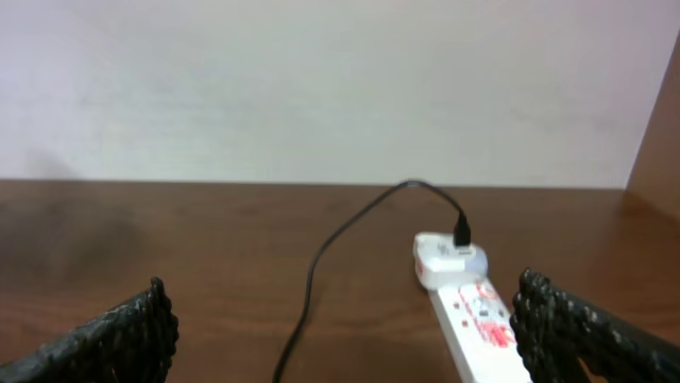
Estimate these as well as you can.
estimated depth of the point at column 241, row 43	0.541 metres
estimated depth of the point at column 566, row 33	0.537 metres
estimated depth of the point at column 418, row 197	0.605 metres
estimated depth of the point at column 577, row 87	0.572 metres
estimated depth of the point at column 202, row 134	0.601 metres
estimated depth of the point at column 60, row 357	0.063 metres
